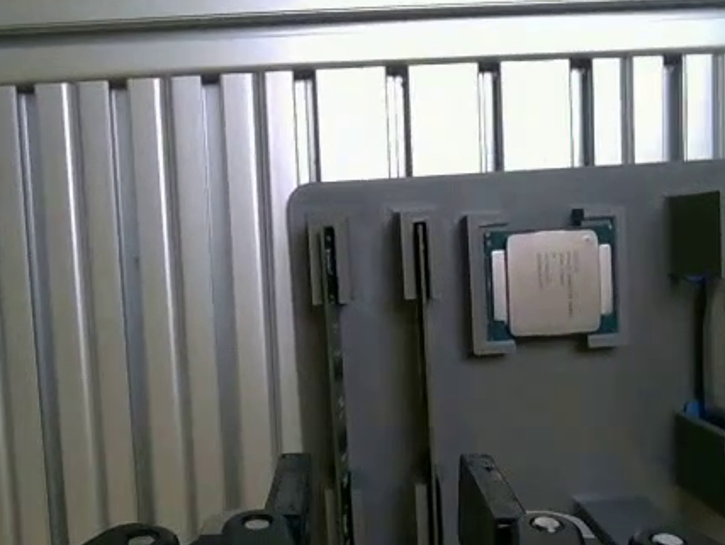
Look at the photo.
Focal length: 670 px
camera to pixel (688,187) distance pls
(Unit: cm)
29.1

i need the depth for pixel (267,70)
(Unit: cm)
29.2

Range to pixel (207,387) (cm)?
29.3

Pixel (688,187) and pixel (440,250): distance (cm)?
11.0

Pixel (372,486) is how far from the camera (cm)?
28.6

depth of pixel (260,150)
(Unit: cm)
29.3

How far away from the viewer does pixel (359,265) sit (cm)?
28.6

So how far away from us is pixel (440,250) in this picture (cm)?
28.4

